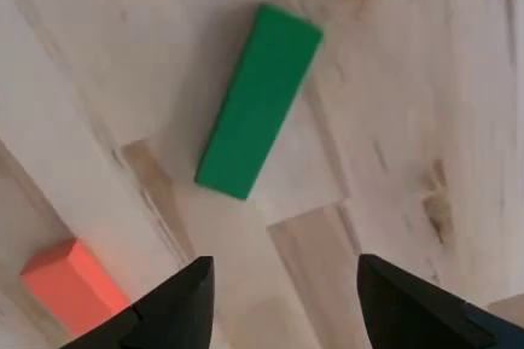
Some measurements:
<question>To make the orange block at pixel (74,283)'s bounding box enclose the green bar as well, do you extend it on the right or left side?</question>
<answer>Right.</answer>
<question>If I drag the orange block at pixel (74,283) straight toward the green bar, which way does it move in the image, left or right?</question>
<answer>Right.</answer>
